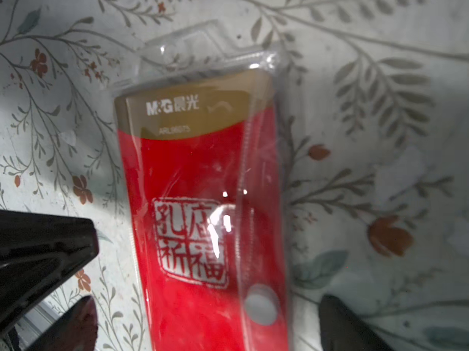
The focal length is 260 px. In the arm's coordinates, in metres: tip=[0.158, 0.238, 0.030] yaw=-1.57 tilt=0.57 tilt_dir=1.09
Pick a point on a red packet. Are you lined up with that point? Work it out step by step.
Red packet: pixel (198, 219)
Going straight down, the gripper lands at: (222, 290)
Offset right in the image ≈ -0.011 m
Offset up in the image ≈ 0.026 m
Image right, in the arm's axes = (cos(yaw), sin(yaw)) = (cos(-1.57), sin(-1.57)) = (0.001, -1.000)
Image up, in the arm's axes = (-sin(yaw), cos(yaw)) = (1.000, 0.001)
Move = offset right × image right + offset up × image up = -0.011 × (0.001, -1.000) + 0.026 × (1.000, 0.001) = (0.026, 0.011) m
New position = tip + move = (0.158, 0.238) + (0.026, 0.011) = (0.184, 0.249) m
Length of the move = √(0.026² + 0.011²) = 0.028 m
Lined up (within 0.02 m)? 0.028 ≥ 0.02, so no
